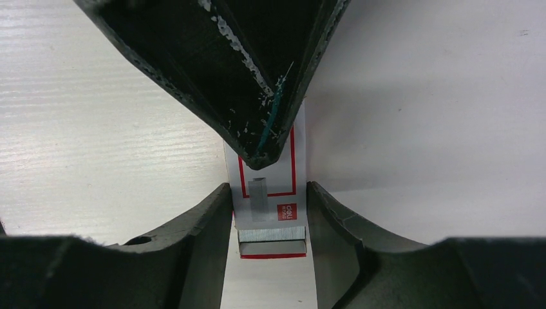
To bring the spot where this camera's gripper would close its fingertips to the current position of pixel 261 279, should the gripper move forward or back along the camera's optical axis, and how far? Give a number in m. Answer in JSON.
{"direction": "forward", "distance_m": 0.022}

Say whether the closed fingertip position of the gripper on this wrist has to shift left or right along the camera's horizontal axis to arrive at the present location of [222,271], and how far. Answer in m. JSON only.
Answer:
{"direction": "left", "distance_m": 0.018}

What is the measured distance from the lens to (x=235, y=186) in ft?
0.458

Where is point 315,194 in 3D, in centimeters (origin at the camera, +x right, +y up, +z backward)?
(1.9, -1.7, -12.1)

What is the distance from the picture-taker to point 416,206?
155 millimetres

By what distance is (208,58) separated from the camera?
0.079 meters

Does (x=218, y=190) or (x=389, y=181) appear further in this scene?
(x=389, y=181)

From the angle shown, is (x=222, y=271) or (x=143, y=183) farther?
(x=143, y=183)

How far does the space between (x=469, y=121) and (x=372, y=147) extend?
1.95 inches

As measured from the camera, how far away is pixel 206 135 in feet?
0.470

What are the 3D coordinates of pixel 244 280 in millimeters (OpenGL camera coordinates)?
(-17, -78, -172)

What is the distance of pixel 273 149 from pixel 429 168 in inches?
3.61

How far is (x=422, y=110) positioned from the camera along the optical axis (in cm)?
13.8

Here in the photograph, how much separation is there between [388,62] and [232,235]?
124mm

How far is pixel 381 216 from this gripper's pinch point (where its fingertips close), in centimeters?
6.7

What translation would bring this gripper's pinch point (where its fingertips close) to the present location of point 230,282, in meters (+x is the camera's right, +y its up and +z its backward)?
(-0.024, -0.063, -0.024)

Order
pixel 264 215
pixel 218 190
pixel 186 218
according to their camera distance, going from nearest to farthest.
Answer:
pixel 186 218, pixel 218 190, pixel 264 215

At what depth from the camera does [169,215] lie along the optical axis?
0.520 feet

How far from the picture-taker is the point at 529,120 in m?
0.139

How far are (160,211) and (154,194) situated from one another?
1.1cm

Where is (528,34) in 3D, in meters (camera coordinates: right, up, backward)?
(0.117, 0.055, -0.126)

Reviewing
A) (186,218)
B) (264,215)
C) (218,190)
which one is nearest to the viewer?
(186,218)

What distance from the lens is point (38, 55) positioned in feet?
0.432

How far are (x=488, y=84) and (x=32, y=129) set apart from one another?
23.0 centimetres

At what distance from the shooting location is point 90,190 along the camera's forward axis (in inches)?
6.06

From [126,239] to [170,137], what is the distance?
2.78 inches
